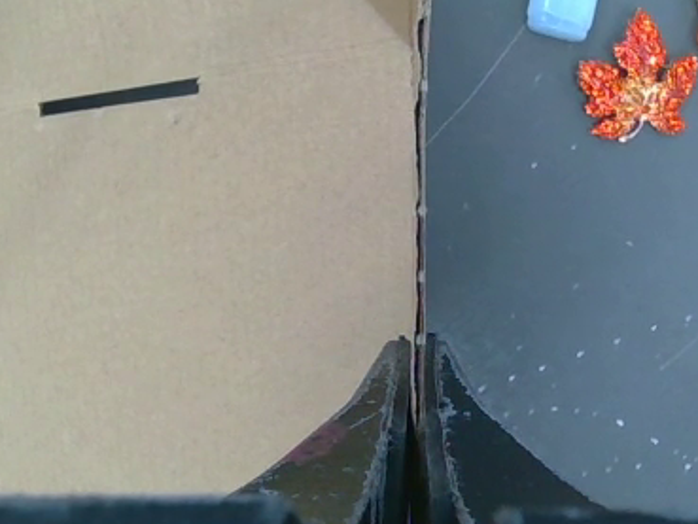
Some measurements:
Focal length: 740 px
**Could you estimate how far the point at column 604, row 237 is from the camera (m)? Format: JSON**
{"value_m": 0.266}

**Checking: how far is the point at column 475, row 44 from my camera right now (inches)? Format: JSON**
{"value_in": 10.3}

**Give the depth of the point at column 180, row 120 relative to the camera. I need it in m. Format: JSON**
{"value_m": 0.212}

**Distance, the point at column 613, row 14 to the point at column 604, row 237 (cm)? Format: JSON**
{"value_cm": 8.2}

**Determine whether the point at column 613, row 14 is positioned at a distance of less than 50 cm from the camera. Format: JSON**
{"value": true}

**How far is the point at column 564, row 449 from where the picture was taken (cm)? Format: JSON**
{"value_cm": 26.8}

